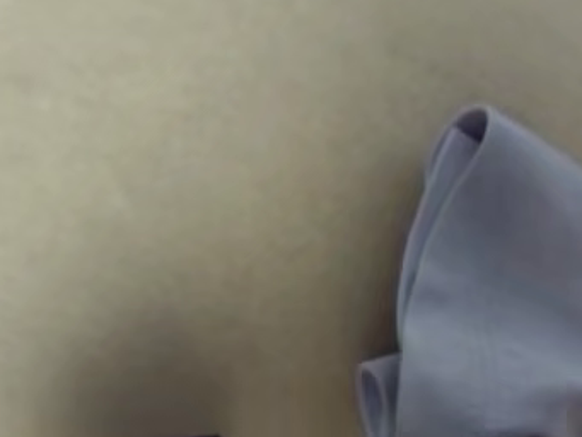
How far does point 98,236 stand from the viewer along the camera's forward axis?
13.1 centimetres

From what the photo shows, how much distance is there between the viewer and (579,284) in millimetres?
156

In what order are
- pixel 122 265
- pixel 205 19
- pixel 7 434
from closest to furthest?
pixel 7 434, pixel 122 265, pixel 205 19

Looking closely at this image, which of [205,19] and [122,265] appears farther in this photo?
[205,19]

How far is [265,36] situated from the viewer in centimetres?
16.7

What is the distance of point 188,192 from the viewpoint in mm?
142

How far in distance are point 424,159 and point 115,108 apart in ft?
0.283

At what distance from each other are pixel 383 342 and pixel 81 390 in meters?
0.072

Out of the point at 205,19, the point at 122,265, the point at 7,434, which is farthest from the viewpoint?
the point at 205,19

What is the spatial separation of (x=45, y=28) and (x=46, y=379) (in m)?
0.094

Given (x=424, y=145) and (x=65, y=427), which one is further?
(x=424, y=145)

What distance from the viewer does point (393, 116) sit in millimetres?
170

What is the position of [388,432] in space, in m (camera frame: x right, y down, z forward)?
(0.022, 0.050, 0.131)

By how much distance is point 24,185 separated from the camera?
130mm

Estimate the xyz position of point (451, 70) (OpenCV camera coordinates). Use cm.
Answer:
(5.1, -5.0, 18.6)

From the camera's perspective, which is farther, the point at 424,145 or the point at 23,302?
the point at 424,145

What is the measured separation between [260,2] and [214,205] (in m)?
0.070

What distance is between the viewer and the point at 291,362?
0.435ft

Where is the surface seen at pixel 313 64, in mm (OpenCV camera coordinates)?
(6, -45, 169)

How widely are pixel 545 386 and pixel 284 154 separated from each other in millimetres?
92

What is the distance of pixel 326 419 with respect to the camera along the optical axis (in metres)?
0.130

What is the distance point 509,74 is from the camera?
0.641ft

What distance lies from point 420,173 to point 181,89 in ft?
0.229
